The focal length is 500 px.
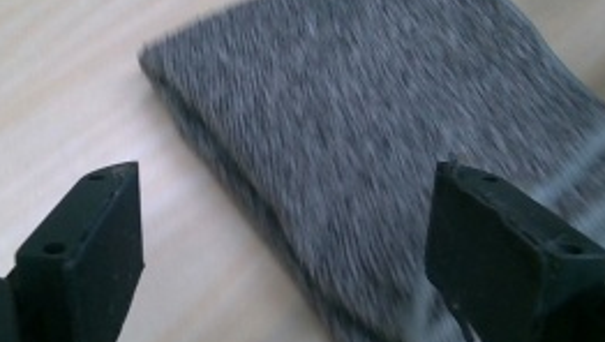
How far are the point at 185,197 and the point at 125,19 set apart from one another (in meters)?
0.090

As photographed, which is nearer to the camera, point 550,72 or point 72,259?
point 72,259

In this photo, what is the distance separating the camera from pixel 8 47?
0.188m

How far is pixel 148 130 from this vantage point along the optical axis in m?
0.182

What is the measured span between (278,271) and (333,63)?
0.077m

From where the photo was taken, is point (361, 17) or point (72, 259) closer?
point (72, 259)

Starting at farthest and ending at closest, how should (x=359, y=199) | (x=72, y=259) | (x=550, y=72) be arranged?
(x=550, y=72) → (x=359, y=199) → (x=72, y=259)

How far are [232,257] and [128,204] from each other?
0.076m

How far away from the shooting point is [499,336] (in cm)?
8.4

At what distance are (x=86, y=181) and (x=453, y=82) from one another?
148mm

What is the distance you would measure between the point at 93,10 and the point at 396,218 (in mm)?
153

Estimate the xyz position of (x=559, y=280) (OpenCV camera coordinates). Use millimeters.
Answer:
(35, 15, 74)

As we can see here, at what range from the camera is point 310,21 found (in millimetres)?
191

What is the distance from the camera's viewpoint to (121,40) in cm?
20.2

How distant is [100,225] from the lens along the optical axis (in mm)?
76

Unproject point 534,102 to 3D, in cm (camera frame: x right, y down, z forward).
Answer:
(8.6, -2.6, 19.9)

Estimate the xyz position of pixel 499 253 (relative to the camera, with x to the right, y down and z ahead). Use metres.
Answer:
(0.031, 0.013, 0.084)

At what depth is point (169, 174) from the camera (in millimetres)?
174

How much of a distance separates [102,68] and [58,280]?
0.480ft

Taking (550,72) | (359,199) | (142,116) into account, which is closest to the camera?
(359,199)

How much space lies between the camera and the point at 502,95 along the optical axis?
199 mm

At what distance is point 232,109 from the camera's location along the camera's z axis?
0.167m

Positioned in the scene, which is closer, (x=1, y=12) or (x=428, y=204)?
(x=428, y=204)
